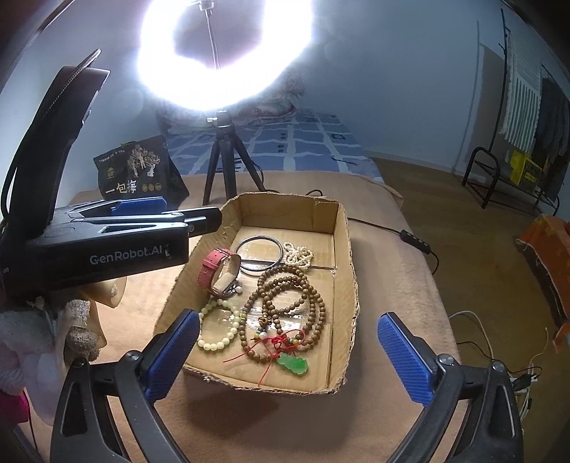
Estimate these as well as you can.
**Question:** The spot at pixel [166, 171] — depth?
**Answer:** 369 millimeters.

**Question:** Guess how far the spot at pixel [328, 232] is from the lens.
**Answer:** 347 millimeters.

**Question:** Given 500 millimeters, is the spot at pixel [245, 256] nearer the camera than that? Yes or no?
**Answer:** Yes.

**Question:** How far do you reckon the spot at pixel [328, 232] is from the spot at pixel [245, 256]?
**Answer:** 136 millimeters.

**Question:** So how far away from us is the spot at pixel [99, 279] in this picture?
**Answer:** 69 millimeters.

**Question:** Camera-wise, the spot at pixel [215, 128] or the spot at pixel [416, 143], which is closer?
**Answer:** The spot at pixel [215, 128].

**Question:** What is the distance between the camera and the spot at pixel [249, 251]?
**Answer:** 317 millimeters.

